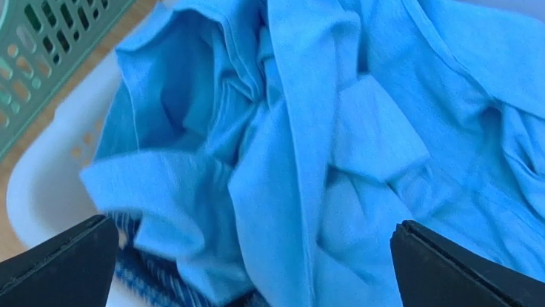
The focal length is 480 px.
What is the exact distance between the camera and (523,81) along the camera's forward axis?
26.8 centimetres

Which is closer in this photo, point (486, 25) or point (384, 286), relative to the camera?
point (384, 286)

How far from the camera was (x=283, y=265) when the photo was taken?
0.216m

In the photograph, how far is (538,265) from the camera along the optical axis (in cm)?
26.1

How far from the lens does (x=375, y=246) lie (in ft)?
0.791

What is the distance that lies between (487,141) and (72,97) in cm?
24.0

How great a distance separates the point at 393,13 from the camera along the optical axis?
0.283 metres

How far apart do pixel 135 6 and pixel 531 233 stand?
343mm

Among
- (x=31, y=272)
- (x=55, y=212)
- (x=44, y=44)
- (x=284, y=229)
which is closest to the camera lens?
(x=31, y=272)

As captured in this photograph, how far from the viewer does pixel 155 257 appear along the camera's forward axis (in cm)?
24.2

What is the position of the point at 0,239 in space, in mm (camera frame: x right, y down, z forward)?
(-194, 61, 330)

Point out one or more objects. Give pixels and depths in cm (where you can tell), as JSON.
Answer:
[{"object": "crumpled light sky-blue shirt", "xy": [345, 102]}, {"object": "white slotted basket", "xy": [44, 181], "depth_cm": 25.0}]

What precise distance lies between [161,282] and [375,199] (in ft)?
0.388

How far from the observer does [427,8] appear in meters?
0.282

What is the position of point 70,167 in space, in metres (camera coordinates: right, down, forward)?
(-0.113, 0.008, 0.264)

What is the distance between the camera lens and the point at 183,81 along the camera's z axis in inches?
11.21

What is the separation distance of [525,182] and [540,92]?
4.9 cm

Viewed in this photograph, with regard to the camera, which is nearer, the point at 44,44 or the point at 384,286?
the point at 384,286
